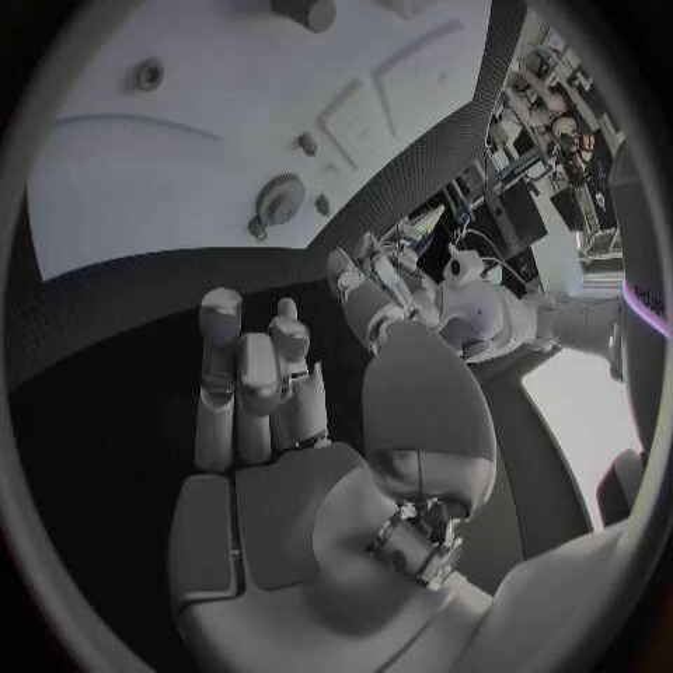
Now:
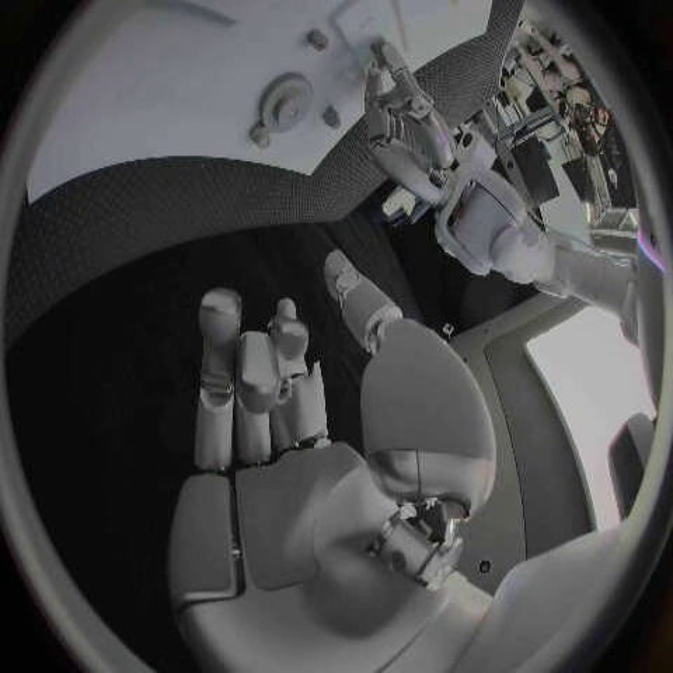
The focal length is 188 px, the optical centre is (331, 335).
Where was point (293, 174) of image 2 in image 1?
[289, 250]
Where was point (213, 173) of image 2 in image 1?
[217, 258]
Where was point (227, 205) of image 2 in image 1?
[229, 280]
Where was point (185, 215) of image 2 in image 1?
[192, 291]
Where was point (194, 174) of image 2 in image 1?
[199, 261]
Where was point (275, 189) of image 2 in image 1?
[273, 264]
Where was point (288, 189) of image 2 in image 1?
[284, 262]
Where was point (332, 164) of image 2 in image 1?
[326, 237]
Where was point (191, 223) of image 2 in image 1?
[196, 296]
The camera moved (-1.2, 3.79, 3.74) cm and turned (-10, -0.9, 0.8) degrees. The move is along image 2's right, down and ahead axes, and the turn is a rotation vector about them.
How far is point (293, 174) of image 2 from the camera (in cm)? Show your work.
In image 1: (289, 250)
Lens distortion: too large to triangulate
Depth ~ 28.1 cm
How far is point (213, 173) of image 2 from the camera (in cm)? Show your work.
In image 1: (217, 258)
Lens distortion: too large to triangulate
Depth ~ 16.7 cm
